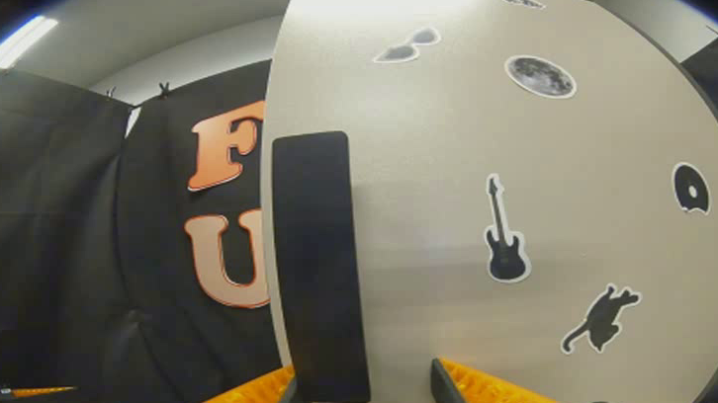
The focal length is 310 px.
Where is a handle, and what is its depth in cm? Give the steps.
Pixel: (318, 274)
Edges: (277, 273), (357, 266)
Span in pixels = √((357 - 277)² + (273 - 266)²) = 80 px
Real span ≈ 3.0 cm
Distance = focal length × real span / span in pixels = 310 × 3.0 / 80 = 11.6 cm
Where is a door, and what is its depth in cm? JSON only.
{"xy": [524, 355], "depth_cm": 14.1}
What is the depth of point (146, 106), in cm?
78.4
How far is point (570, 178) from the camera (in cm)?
14.1
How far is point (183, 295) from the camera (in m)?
0.80
